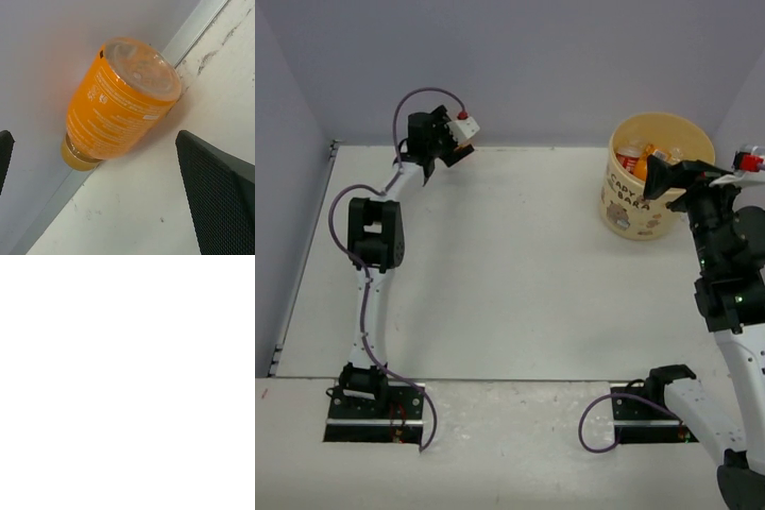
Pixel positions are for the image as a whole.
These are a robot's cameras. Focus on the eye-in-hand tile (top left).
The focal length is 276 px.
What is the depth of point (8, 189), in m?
0.253
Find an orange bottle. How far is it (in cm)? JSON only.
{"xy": [119, 102], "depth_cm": 16.8}
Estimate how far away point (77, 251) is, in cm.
25.1
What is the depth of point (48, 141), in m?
0.238
